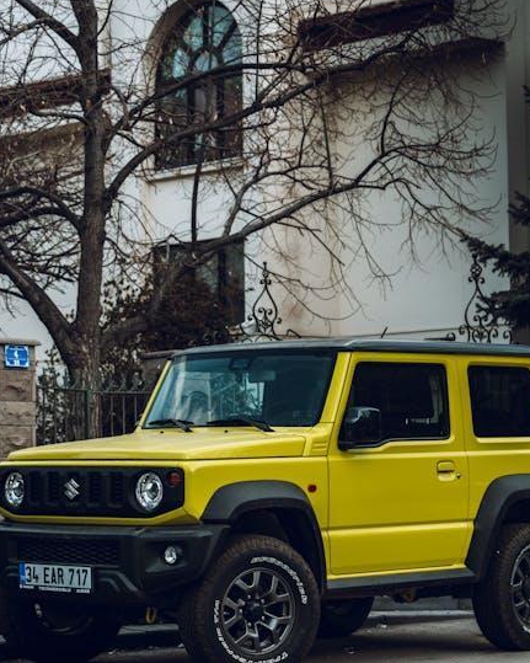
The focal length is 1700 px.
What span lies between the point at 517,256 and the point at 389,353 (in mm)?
11761

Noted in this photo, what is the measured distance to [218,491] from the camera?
951 cm

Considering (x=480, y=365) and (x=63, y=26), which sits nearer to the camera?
(x=480, y=365)

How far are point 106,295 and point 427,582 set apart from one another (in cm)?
1709

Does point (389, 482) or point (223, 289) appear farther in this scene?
point (223, 289)

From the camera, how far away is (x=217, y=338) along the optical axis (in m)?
26.6

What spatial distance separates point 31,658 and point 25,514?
1.01m

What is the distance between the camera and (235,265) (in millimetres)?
28253

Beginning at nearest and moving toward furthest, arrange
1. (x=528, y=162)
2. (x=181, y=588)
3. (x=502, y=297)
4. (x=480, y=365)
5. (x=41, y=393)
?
(x=181, y=588) < (x=480, y=365) < (x=41, y=393) < (x=502, y=297) < (x=528, y=162)

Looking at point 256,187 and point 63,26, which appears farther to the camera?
point 256,187

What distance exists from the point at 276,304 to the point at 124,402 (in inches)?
418

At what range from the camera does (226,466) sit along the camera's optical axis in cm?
958

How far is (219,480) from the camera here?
9.52 m

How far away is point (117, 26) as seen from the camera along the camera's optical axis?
29.5m

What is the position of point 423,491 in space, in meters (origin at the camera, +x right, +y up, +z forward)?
(0.99, -1.00, 10.58)

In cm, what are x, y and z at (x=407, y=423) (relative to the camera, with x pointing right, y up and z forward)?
(91, -59, 1077)

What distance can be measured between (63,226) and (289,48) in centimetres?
911

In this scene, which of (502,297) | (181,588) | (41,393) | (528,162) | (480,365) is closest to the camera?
(181,588)

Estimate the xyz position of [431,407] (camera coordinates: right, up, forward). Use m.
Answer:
(1.07, -0.49, 10.93)

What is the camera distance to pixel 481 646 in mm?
11467

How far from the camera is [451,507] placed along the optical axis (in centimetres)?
1076

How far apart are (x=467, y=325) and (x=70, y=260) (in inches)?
252

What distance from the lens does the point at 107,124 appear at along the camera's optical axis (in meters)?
18.7
